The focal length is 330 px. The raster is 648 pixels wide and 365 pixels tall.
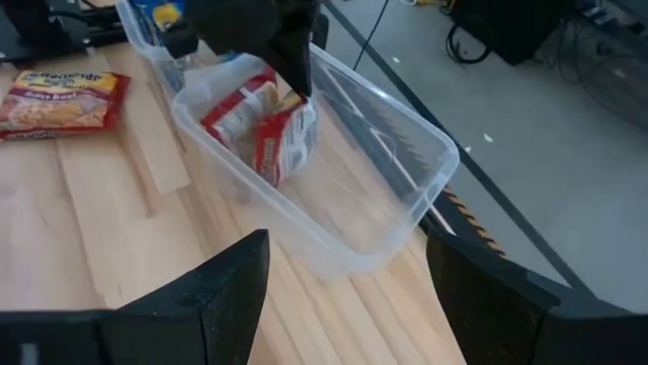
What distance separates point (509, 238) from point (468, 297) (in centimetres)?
169.7

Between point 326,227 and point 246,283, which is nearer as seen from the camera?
point 246,283

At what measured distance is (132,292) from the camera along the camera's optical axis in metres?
0.361

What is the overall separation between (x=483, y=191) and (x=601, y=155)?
3.055ft

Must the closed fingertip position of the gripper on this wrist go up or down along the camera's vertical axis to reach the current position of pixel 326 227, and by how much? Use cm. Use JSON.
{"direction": "down", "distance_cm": 3.8}

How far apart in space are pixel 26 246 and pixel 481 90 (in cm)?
228.9

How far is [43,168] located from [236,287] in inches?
19.09

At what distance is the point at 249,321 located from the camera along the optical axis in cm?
8.4

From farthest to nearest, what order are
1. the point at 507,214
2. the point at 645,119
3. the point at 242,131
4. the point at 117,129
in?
the point at 645,119
the point at 507,214
the point at 117,129
the point at 242,131

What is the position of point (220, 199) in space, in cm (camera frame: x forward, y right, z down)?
(43.9, -13.6, 1.9)

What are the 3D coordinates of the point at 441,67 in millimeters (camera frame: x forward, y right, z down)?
(2147, 788, -774)

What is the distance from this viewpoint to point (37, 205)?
39.2 centimetres

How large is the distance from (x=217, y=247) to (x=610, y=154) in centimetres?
245.9

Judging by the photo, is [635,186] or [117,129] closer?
[117,129]

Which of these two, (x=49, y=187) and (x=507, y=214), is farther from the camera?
(x=507, y=214)

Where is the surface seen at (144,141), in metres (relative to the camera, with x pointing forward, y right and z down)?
(0.464, -0.253, -0.062)

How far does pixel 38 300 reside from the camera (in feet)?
1.120

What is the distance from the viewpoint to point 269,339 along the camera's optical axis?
1.187 ft

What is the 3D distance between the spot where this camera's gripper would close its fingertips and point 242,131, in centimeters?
27.6

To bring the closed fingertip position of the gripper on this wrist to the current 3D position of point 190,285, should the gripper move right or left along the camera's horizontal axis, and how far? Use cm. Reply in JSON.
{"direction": "left", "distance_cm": 3.7}

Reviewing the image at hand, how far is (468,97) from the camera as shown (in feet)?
6.653

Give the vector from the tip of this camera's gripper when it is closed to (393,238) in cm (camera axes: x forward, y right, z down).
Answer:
(17.4, 5.1, 2.8)

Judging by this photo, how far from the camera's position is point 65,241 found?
0.376m

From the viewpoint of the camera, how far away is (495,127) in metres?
1.929

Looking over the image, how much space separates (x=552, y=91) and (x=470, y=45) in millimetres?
632

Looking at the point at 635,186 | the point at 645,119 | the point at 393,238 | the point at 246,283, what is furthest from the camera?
the point at 645,119

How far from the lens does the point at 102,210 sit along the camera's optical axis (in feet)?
1.321
